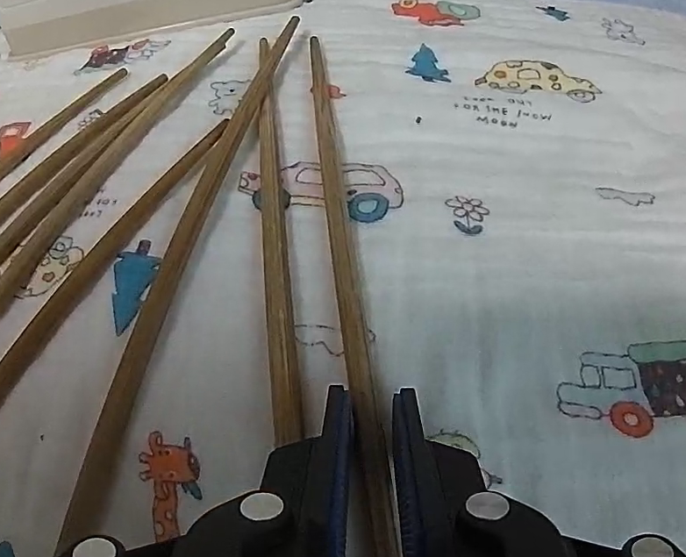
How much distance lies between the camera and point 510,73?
214mm

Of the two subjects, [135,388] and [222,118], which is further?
[222,118]

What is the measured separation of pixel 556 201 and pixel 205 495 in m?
0.139

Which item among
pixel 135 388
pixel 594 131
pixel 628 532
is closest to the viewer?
pixel 628 532

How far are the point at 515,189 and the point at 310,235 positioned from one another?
7.0cm

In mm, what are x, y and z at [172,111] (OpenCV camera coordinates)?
(-73, -70, 214)

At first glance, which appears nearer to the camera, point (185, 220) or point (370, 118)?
point (185, 220)

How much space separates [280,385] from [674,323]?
114 mm

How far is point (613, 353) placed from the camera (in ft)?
0.440

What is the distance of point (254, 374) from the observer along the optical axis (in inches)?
5.53

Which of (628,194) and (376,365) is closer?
(376,365)

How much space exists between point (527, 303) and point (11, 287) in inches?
6.57

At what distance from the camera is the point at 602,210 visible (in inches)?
6.48

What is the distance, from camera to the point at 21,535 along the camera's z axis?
0.114 m

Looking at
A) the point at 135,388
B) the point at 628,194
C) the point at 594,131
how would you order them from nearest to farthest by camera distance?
the point at 135,388 < the point at 628,194 < the point at 594,131

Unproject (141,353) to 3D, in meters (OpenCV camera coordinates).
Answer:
(-0.057, 0.021, 0.143)

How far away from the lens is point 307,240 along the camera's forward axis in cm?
16.6

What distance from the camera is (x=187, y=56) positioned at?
24.2 cm

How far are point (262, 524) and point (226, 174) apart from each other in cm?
14.0

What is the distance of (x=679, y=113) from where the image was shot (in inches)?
7.61

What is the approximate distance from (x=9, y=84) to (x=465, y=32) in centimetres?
25.5

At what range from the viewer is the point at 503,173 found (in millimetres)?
178

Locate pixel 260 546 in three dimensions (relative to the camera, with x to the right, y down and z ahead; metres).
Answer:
(-0.012, 0.037, 0.068)
